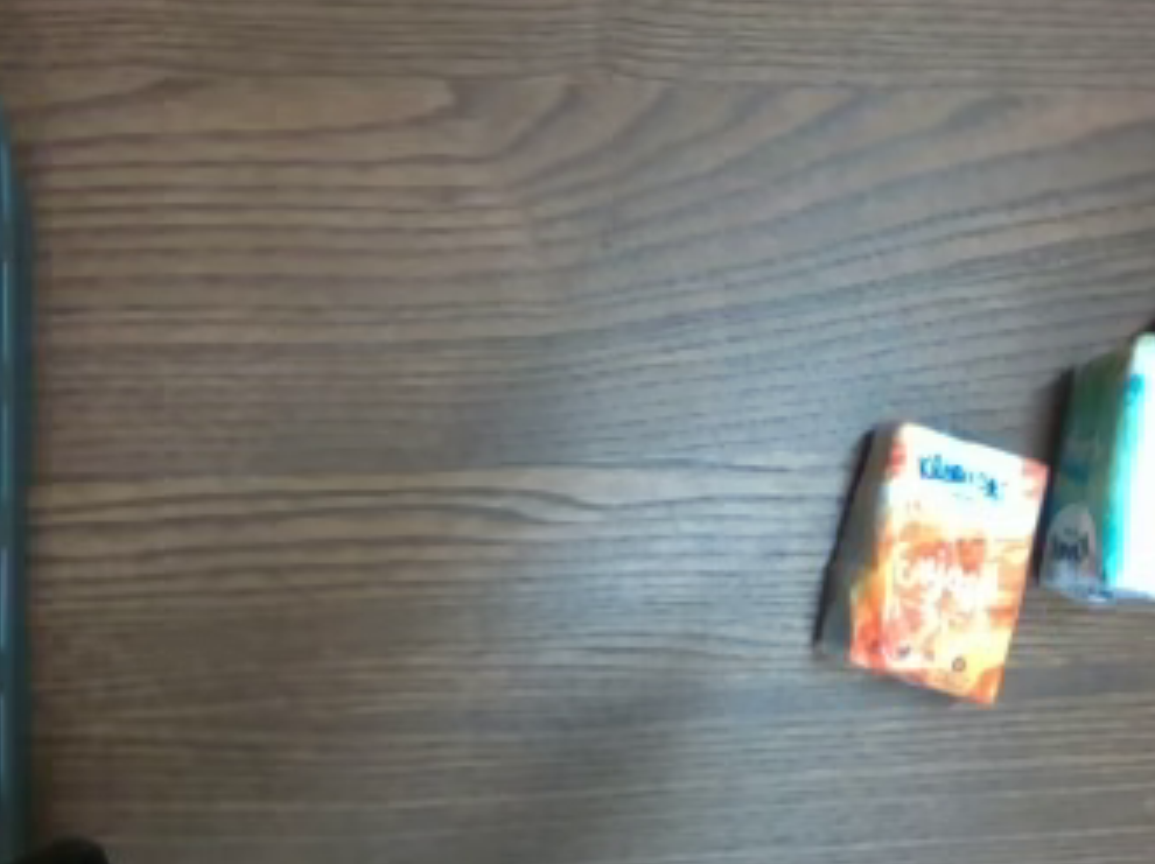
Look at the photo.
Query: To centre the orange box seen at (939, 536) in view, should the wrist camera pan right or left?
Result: right
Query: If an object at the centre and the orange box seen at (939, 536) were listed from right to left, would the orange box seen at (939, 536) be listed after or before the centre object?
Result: before
